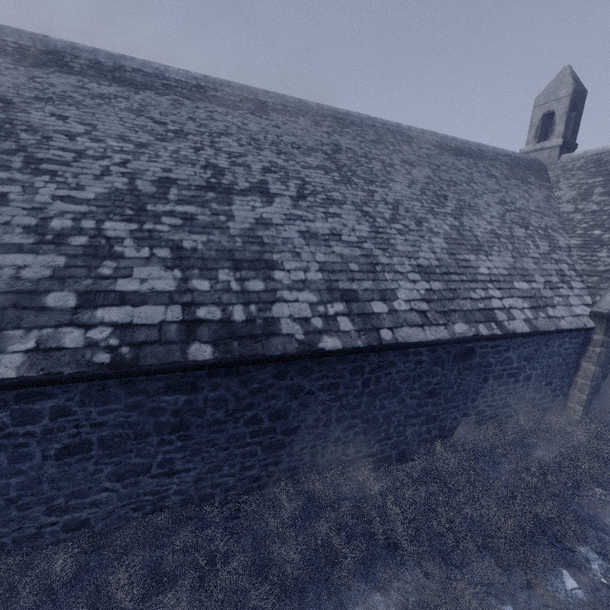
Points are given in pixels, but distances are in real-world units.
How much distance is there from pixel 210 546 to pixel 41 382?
9.90ft

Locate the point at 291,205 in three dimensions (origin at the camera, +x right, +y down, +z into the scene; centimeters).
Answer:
(-31, -223, 683)

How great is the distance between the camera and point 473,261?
309 inches

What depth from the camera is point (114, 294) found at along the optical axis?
4367 millimetres

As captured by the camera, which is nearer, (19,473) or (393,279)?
(19,473)

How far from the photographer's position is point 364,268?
6379mm

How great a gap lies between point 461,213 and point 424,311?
464 cm

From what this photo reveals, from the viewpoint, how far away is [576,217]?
11.1 metres

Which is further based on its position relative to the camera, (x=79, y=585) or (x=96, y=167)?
(x=96, y=167)

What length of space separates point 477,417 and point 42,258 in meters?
9.02

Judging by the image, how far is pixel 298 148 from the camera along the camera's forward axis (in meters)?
8.56

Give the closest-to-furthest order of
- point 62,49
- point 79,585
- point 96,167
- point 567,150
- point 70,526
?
point 79,585, point 70,526, point 96,167, point 62,49, point 567,150

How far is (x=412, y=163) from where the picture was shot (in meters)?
10.2

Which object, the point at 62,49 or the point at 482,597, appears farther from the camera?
the point at 62,49

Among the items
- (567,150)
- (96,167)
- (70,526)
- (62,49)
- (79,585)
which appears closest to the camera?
(79,585)

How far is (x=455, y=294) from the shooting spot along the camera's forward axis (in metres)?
6.86

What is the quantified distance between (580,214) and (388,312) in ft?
34.4

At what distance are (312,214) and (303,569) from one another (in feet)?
20.4

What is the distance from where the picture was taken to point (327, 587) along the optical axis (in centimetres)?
400

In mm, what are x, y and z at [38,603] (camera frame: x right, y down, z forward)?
(-3031, 3400, 3471)

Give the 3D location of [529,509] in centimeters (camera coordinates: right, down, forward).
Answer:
(382, 348, 519)

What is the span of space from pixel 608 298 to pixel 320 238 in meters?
8.05

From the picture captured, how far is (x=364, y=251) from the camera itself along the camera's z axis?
669cm
